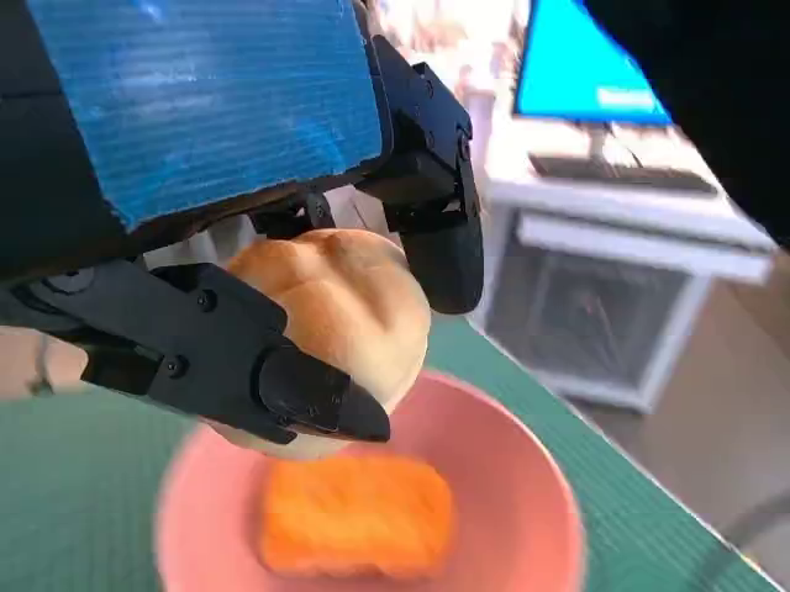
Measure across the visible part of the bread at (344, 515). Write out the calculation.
Real size ≈ 10.7 cm
Edge pixels: (261, 513), (455, 518)
Size in pixels = √((455 − 261)² + (518 − 513)²) = 194 px
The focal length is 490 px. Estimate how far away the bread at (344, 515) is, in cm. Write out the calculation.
Depth = focal length × real size / size in pixels = 490 × 10.7 / 194 = 27.0 cm
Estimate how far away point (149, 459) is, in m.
0.345
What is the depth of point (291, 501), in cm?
26.3
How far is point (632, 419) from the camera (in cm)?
144.7
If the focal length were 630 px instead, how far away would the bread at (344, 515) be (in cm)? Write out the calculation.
Depth = focal length × real size / size in pixels = 630 × 10.7 / 194 = 34.7 cm
